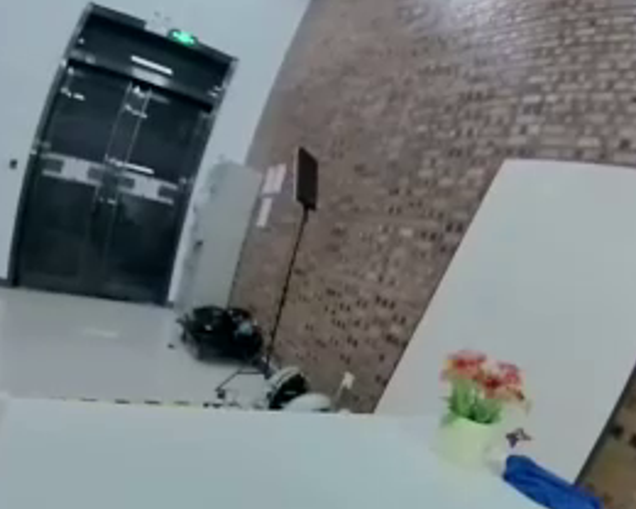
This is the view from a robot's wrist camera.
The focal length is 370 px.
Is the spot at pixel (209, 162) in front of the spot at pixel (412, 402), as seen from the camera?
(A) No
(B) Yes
A
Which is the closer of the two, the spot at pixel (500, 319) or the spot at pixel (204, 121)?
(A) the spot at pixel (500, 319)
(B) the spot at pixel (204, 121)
A
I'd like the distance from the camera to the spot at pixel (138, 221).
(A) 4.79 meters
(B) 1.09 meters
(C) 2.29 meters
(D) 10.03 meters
A
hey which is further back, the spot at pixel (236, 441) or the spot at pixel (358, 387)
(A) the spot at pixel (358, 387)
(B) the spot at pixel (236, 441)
A
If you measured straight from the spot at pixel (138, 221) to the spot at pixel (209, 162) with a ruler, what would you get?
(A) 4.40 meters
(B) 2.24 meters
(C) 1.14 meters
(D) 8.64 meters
C
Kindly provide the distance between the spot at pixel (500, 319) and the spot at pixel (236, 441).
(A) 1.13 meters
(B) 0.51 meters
A
